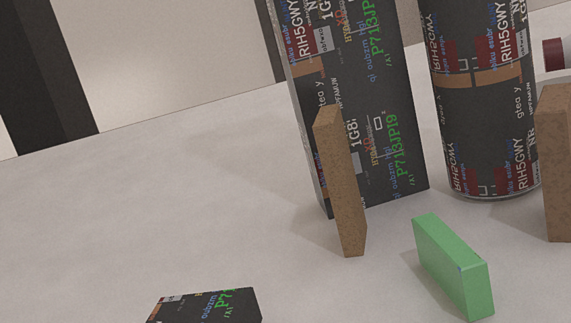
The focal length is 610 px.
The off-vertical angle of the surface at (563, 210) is 0°.
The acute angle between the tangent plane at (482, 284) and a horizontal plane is 90°.
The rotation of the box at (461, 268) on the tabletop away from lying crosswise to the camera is 80°.
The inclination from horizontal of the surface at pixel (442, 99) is 90°.
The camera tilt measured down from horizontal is 20°.
